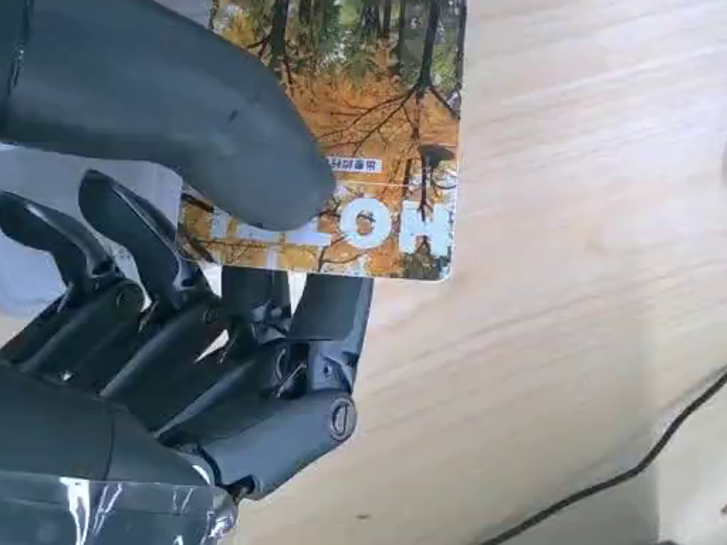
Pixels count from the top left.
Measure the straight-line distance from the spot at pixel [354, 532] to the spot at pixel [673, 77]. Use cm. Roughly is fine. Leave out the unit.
27

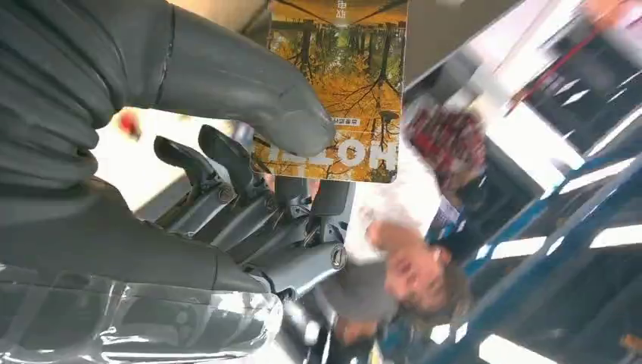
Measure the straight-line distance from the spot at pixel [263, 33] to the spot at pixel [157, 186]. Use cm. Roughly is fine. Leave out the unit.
35

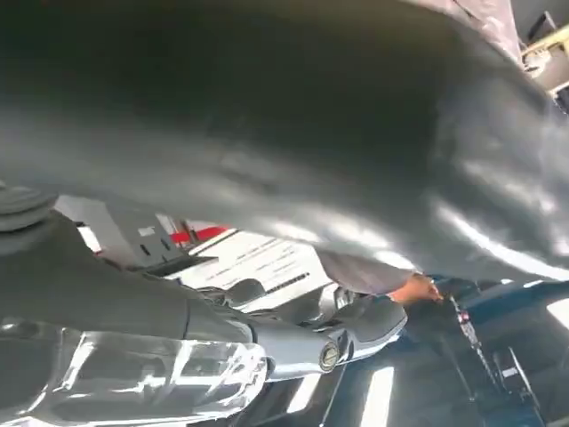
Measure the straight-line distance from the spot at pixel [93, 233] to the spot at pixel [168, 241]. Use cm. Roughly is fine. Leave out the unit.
23

